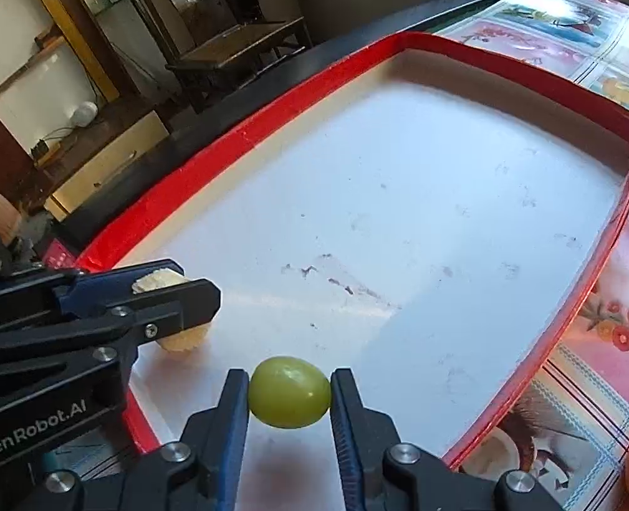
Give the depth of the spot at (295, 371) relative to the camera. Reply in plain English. 11.6 cm or so.
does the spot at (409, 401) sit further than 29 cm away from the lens no
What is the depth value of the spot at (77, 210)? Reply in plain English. Close to 27.6 cm.
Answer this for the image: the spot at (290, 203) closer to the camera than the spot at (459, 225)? no
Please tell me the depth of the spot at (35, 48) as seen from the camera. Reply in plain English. 123.8 cm from the camera.
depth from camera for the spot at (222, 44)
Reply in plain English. Somewhere near 126.4 cm.
